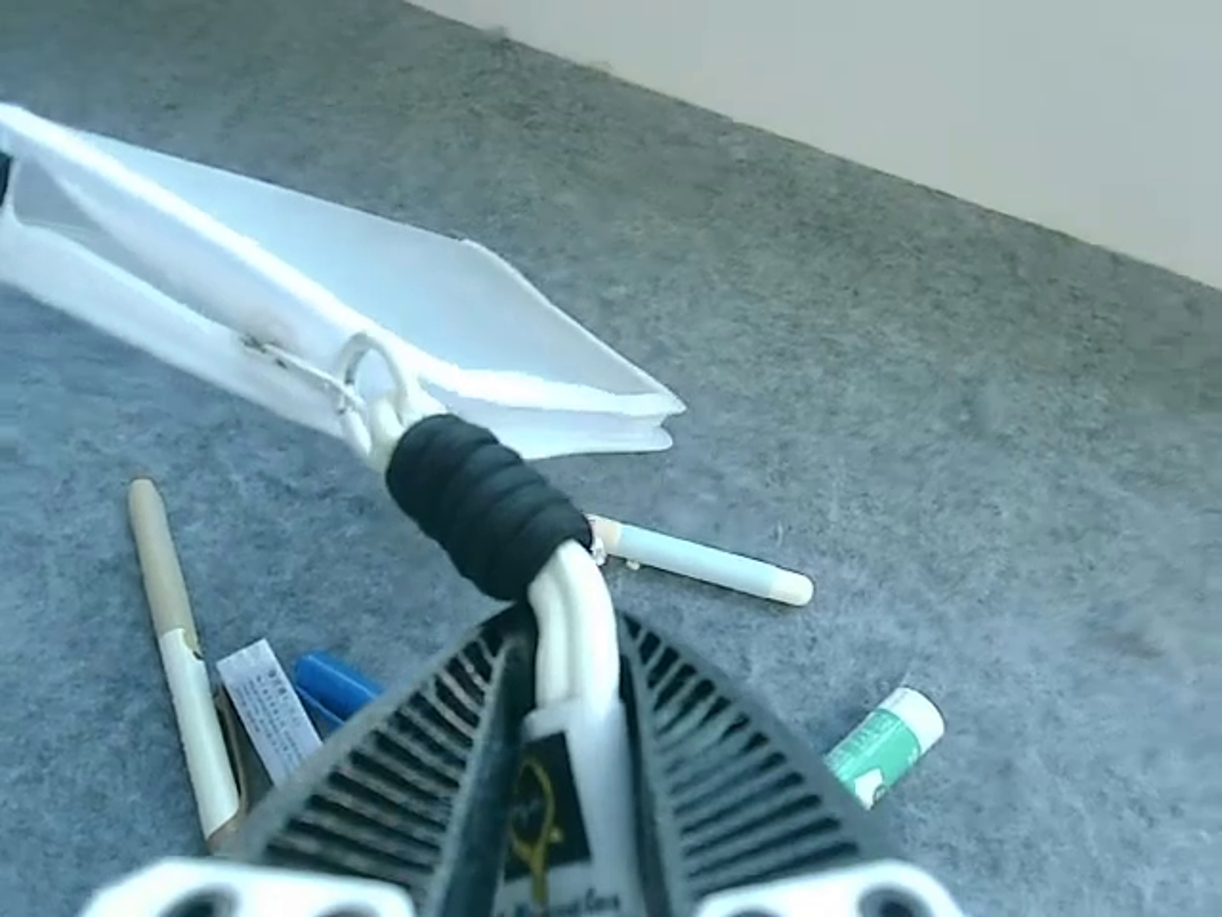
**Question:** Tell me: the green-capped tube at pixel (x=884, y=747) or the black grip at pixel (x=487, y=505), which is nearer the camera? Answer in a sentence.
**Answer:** That would be the black grip.

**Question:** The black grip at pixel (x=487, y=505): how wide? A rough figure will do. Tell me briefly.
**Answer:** 17 mm

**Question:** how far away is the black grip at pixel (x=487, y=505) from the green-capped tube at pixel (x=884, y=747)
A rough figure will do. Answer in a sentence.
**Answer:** They're about 193 mm apart.

